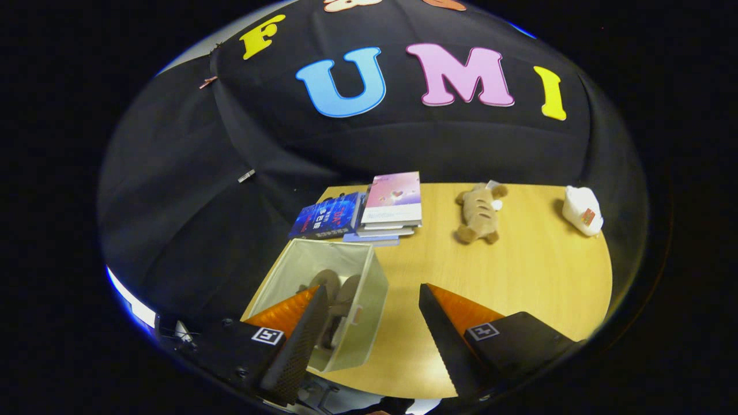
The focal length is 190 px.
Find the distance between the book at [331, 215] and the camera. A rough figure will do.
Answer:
618 mm
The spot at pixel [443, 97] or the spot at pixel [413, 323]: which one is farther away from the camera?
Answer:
the spot at pixel [443, 97]
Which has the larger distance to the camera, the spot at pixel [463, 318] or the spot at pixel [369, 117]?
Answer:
the spot at pixel [369, 117]
